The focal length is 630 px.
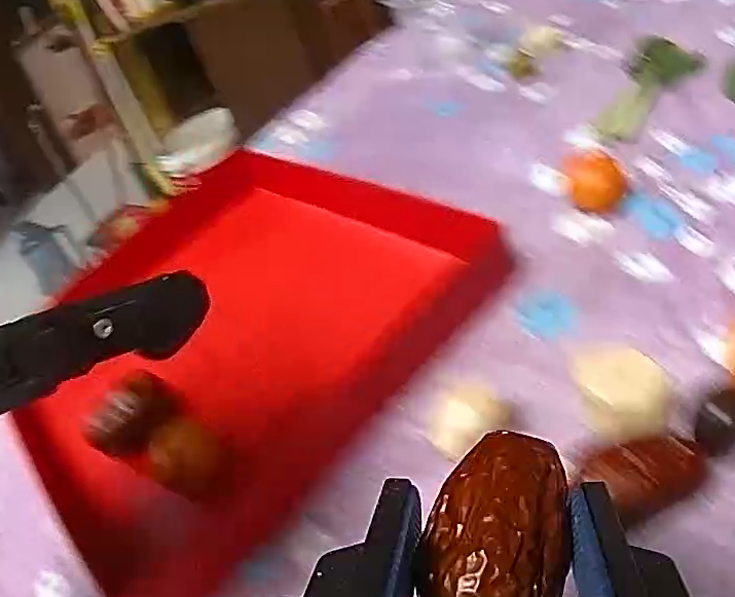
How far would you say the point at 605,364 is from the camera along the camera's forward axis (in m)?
0.216

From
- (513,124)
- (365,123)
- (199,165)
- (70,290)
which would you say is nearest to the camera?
(70,290)

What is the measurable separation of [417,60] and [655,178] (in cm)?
32.0

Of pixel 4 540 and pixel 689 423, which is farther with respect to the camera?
pixel 4 540

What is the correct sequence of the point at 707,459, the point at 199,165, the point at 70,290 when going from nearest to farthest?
the point at 707,459
the point at 70,290
the point at 199,165

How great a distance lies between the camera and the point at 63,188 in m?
3.300

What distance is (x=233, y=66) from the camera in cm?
170.6

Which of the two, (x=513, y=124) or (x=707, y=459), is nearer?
(x=707, y=459)

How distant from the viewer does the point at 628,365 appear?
0.213 m

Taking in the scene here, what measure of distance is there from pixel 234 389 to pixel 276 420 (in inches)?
1.40

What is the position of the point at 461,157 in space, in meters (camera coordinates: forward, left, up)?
(0.407, -0.060, 0.093)

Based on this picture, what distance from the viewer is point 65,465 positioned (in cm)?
31.1

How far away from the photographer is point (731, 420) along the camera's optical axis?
18.3cm

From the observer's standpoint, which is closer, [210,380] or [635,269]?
[635,269]

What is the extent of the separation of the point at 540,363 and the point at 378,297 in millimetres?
97

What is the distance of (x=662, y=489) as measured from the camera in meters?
0.173

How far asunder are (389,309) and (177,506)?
0.139 m

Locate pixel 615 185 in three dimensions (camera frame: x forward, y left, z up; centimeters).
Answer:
(30.1, -12.4, 5.9)

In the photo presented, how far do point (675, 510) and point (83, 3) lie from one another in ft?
7.537

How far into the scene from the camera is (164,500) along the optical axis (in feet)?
0.888

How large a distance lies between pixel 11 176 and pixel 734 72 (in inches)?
158.72

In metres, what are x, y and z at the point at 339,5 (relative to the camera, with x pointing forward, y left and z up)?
(1.487, 0.095, 0.741)

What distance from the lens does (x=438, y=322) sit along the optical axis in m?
0.270
